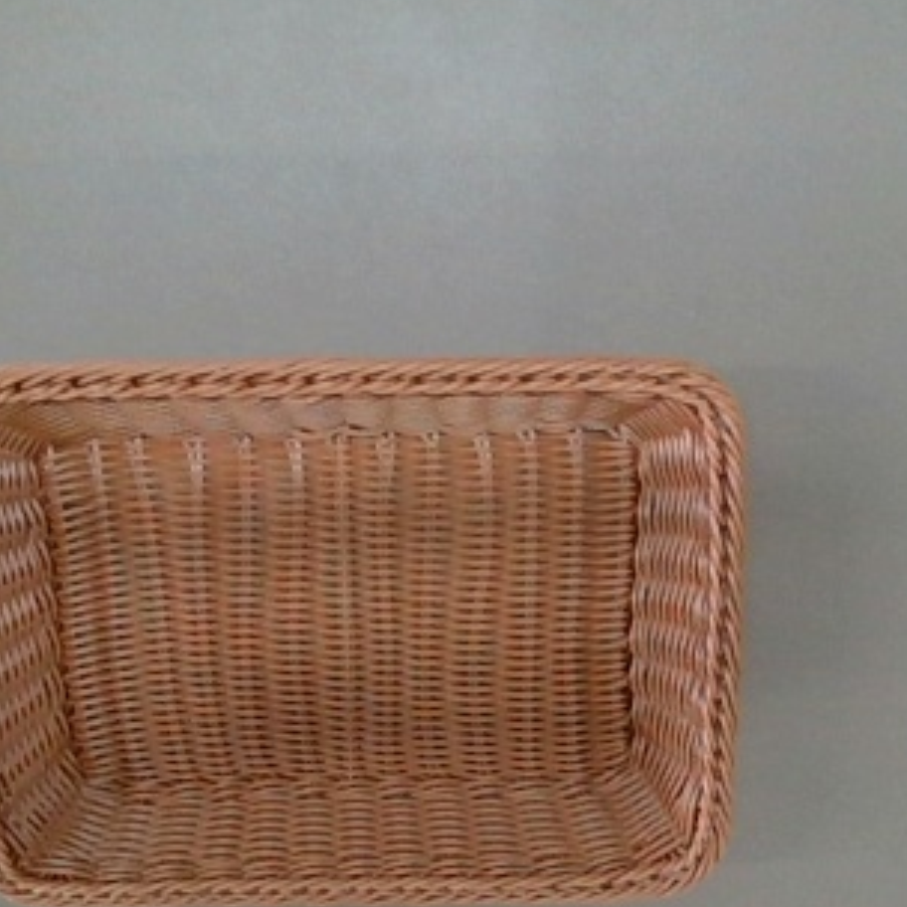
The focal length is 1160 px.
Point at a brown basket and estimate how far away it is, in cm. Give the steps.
Pixel: (335, 392)
Endpoints: (327, 361), (332, 901)
Size in pixels = √((332 − 327)² + (901 − 361)²) = 540 px
True size ≈ 23.9 cm
Depth = focal length × true size / size in pixels = 1160 × 23.9 / 540 = 51.3 cm
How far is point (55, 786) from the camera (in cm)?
55.2
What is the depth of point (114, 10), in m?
0.488
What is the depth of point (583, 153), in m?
0.504
